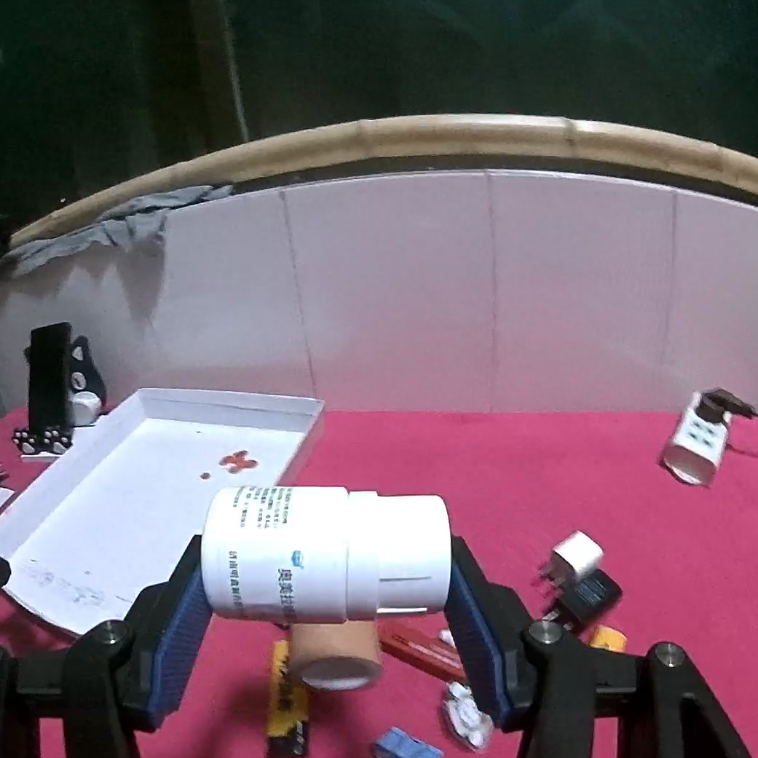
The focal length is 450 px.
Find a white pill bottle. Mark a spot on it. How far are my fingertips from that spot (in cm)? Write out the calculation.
Where the fingertips would meet: at (331, 549), depth: about 12.9 cm
White pill bottle: at (285, 553), depth: about 9.7 cm
Forward = object depth - fingertip depth = 9.7 - 12.9 = -3.2 cm
Right of the fingertips: about -1.0 cm
Down from the fingertips: about -0.8 cm
Straight-line distance = sqrt(forward^2 + right^2 + down^2) = sqrt((-3.2)^2 + (-1.0)^2 + (-0.8)^2) = 3.4 cm
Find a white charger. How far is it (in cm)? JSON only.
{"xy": [694, 451], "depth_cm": 30.4}
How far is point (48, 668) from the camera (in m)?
0.063
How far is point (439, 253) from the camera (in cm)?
39.4
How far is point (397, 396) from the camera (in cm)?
48.3
